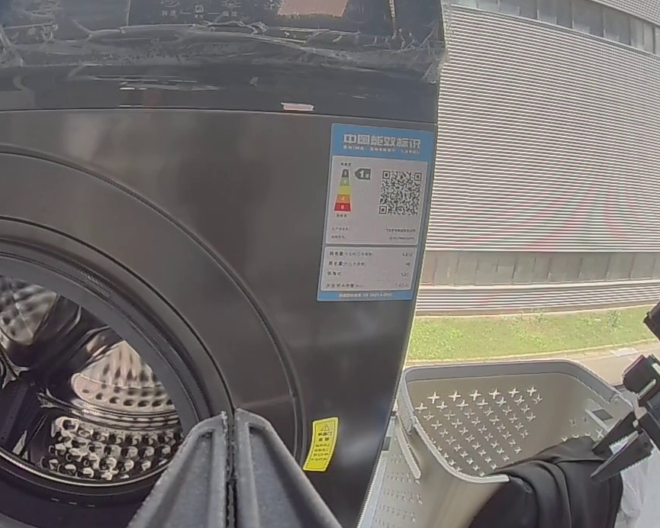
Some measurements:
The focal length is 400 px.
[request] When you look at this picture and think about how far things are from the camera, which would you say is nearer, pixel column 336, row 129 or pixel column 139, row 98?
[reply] pixel column 139, row 98
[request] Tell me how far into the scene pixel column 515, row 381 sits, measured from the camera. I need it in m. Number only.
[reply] 0.719
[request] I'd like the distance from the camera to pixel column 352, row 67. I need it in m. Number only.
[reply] 0.212
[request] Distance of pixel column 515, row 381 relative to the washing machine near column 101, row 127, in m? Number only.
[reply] 0.764
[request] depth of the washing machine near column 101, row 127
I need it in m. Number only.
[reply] 0.191
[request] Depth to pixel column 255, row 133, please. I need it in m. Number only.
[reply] 0.215
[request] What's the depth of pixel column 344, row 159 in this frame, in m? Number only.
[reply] 0.233
